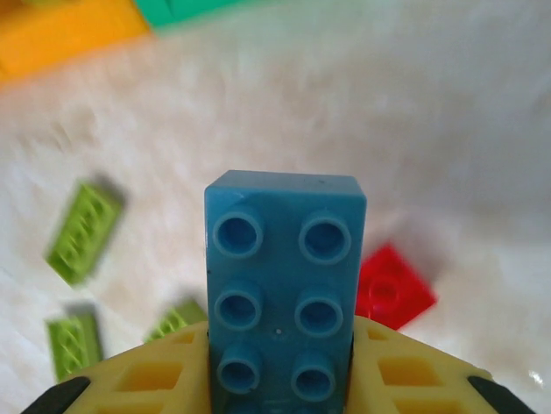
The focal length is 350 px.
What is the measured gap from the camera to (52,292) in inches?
9.78

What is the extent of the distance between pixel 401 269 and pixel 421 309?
18mm

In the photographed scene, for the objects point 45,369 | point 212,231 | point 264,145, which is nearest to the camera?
point 212,231

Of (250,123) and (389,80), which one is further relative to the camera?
(250,123)

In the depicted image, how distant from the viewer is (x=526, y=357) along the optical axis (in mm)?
150

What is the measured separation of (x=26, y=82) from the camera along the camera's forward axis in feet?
0.815

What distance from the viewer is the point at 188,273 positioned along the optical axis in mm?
209

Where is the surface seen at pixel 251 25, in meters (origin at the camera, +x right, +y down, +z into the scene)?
(-0.013, -0.099, 0.188)

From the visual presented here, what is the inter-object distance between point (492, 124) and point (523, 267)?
2.55 inches

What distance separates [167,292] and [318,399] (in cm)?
16.0

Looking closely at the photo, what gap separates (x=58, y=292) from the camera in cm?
24.7

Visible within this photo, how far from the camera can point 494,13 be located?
15.0 centimetres

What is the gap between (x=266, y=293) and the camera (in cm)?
7.2

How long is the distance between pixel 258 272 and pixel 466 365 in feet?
0.145

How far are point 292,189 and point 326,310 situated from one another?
27mm

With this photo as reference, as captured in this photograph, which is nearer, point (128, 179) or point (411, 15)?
point (411, 15)

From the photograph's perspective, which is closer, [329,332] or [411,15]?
[329,332]

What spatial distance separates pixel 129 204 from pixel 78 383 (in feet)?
0.573

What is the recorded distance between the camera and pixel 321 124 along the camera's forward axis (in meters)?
0.178

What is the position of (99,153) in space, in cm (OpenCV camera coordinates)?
(-11.7, -3.6, 22.8)

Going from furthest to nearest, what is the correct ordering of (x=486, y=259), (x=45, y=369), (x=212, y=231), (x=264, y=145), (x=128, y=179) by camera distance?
(x=45, y=369) → (x=128, y=179) → (x=264, y=145) → (x=486, y=259) → (x=212, y=231)

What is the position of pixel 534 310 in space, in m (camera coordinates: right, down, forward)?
(0.114, 0.046, 0.149)

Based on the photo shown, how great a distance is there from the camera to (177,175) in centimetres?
20.8
